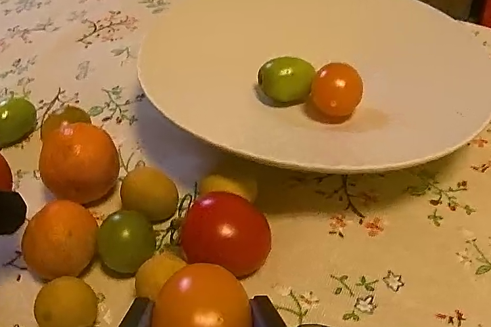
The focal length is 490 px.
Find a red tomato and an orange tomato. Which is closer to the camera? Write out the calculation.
Red tomato: pixel (225, 234), depth ≈ 19.8 cm
Orange tomato: pixel (202, 318), depth ≈ 13.1 cm
Compare the depths: 13.1 < 19.8
Closer: orange tomato
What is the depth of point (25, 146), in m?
0.297
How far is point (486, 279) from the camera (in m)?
0.191
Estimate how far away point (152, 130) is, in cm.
28.8
